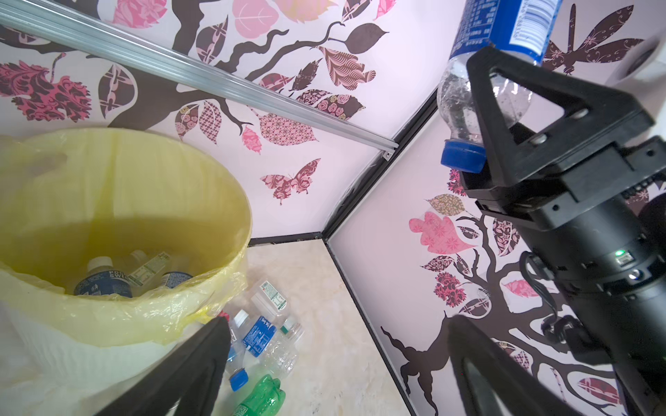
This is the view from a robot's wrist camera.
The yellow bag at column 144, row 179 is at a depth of 0.399 meters.
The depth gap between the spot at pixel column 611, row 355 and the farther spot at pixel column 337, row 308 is 0.579 meters.
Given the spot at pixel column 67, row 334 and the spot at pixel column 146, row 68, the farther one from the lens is the spot at pixel column 146, row 68.
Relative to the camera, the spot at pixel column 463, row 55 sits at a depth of 0.159 meters.
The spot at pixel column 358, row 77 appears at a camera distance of 0.518 meters.
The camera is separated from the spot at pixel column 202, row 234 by 0.469 meters.
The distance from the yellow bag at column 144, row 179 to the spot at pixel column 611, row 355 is 0.581 meters.
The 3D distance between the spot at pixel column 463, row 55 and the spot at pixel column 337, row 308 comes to 0.709 meters.
